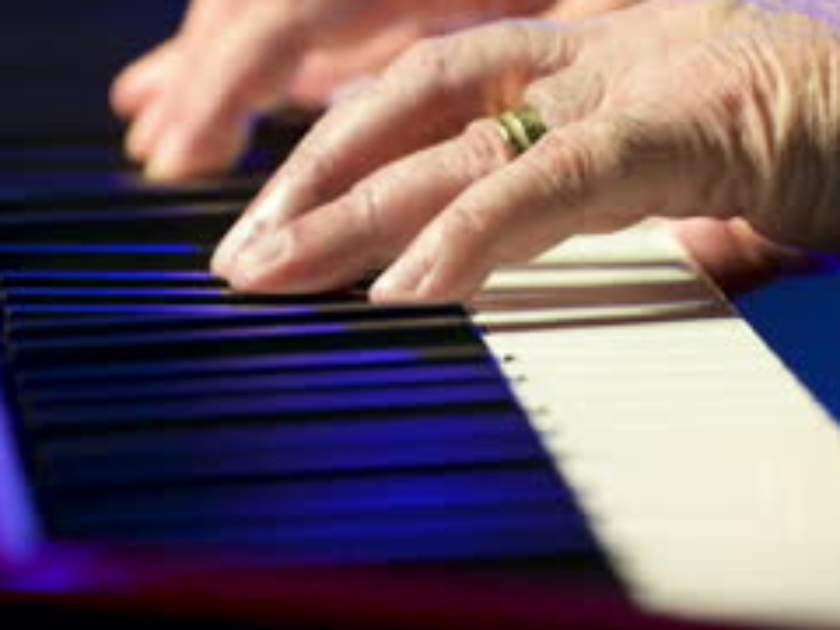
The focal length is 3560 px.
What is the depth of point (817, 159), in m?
0.844
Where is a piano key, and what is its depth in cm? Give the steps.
Location: (393, 537)
Endpoints: (110, 537), (586, 533)
Apparent size = √((586 - 110)² + (537 - 533)²) = 476 px
True size ≈ 8.5 cm
Depth = focal length · true size / apparent size = 3560 · 8.5 / 476 = 63.6 cm
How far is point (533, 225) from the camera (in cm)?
78.8
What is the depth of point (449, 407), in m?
0.704
